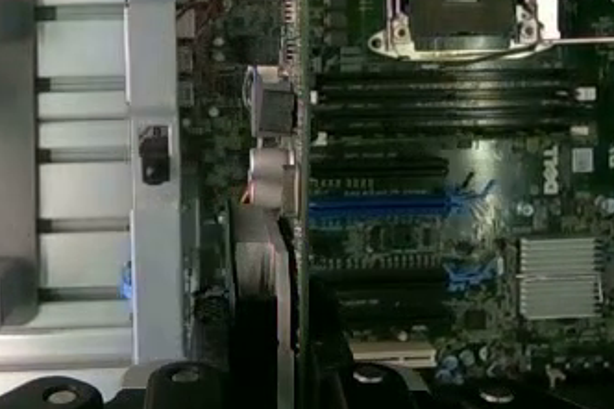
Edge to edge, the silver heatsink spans 2 in.
